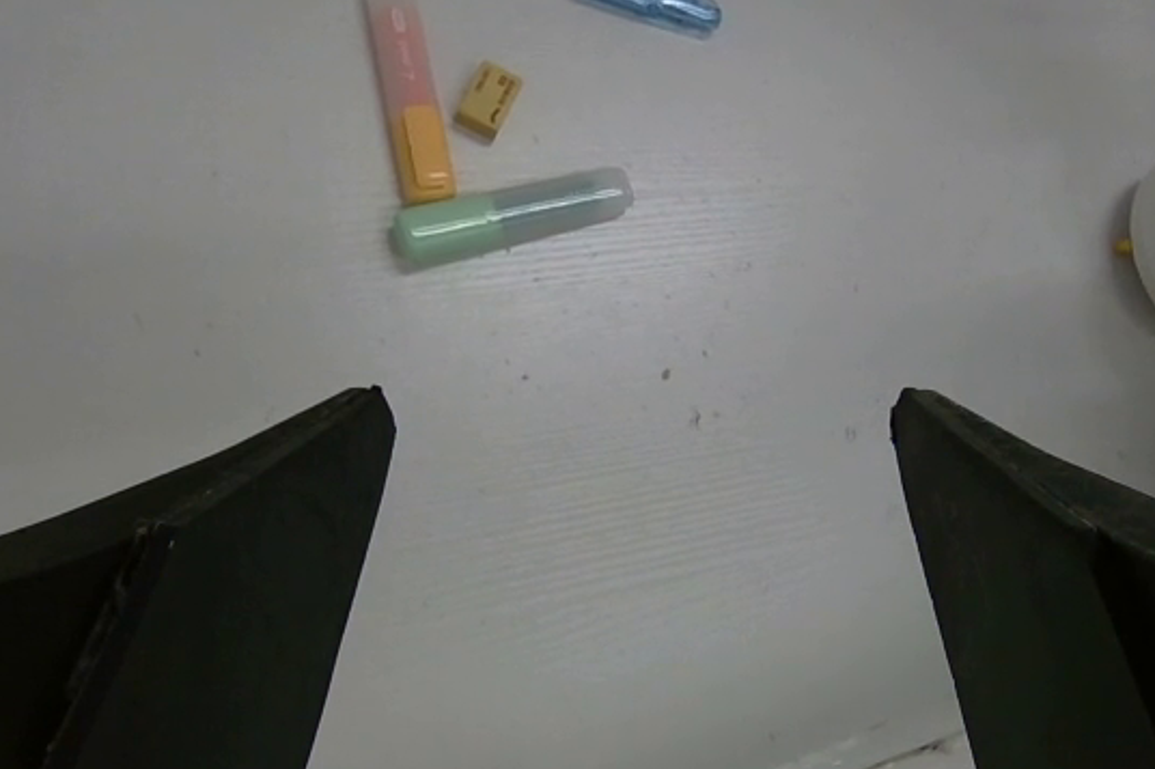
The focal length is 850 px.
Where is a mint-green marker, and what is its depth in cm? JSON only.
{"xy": [475, 225], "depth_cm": 38.6}
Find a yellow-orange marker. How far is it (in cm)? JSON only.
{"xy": [393, 9], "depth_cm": 40.5}
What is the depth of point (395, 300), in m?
0.379
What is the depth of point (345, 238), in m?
0.378
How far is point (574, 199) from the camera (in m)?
0.411
